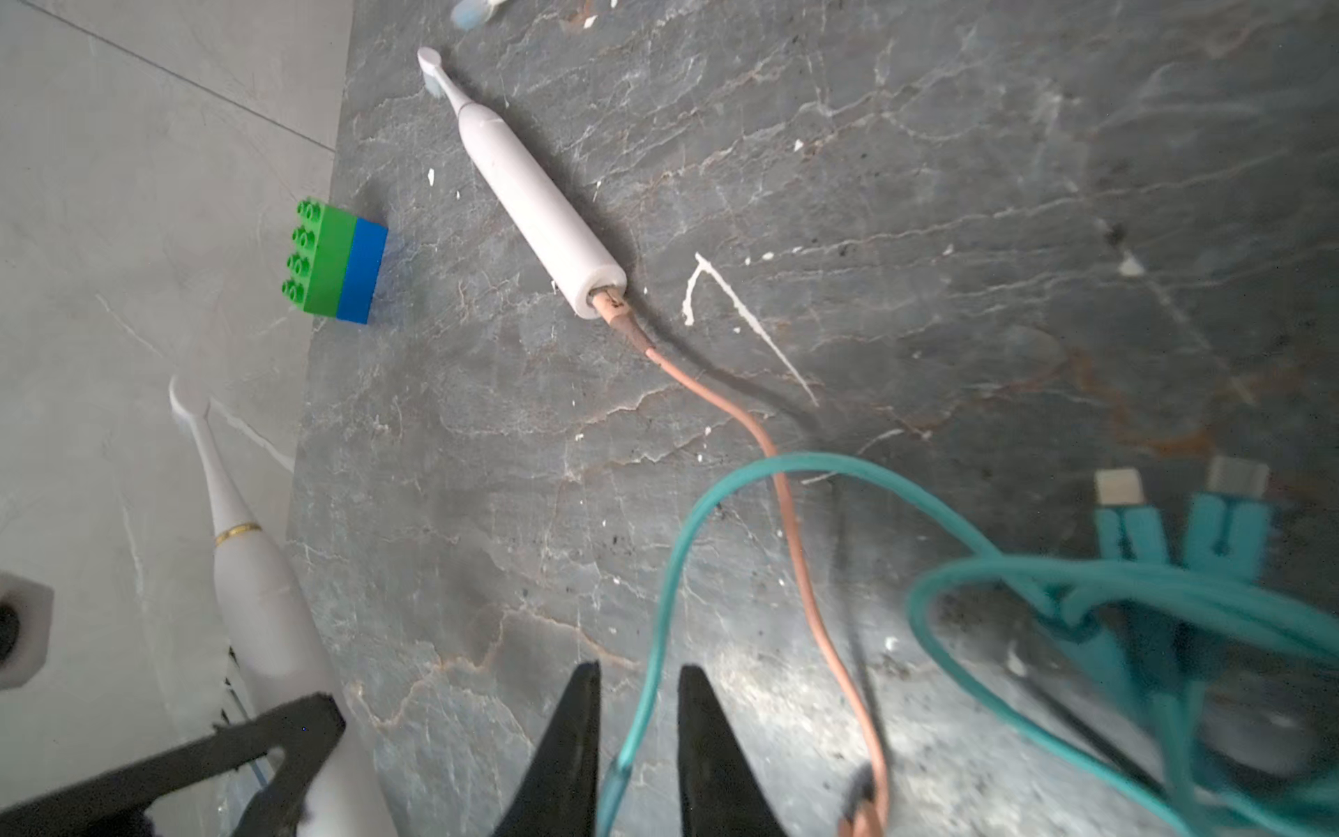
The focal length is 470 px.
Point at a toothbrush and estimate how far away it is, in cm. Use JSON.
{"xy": [583, 268], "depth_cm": 17.9}
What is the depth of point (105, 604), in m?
0.37
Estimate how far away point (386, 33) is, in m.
0.32
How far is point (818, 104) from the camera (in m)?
0.15
